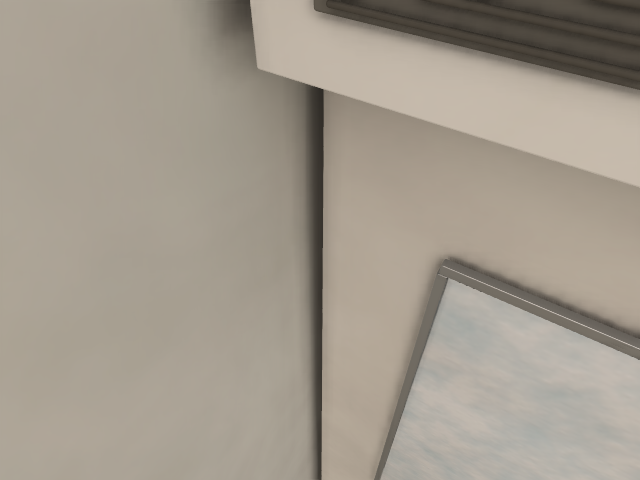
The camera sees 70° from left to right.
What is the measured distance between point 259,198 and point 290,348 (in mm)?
329

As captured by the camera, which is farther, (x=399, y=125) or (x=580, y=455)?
(x=580, y=455)

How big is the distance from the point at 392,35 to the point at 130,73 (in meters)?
0.147

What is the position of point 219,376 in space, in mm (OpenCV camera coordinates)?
(-113, 153, 515)

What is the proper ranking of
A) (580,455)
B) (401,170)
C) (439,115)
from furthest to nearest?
(580,455) > (401,170) > (439,115)

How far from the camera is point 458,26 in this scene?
0.213m

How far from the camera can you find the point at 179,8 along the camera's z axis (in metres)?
0.270

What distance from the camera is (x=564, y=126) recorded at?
8.87 inches

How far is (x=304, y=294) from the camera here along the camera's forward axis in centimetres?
65.6

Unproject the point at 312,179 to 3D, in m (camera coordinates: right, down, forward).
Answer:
(-0.009, -0.070, 0.527)

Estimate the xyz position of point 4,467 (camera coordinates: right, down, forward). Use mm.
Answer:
(-200, 144, 290)

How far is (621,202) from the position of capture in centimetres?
34.4

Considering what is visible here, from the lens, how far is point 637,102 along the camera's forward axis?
0.202 metres

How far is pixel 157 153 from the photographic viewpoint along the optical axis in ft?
0.984

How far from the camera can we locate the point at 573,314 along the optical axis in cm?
43.0

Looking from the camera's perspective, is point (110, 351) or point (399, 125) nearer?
point (110, 351)

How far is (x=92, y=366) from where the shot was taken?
0.325m

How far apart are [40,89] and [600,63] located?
25.1 centimetres

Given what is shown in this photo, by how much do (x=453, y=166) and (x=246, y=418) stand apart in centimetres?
45.6

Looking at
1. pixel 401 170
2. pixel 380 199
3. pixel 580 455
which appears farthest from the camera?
pixel 580 455

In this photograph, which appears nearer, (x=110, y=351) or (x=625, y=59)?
(x=625, y=59)

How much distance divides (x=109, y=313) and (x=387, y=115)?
274 mm

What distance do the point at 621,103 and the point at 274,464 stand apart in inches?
34.23
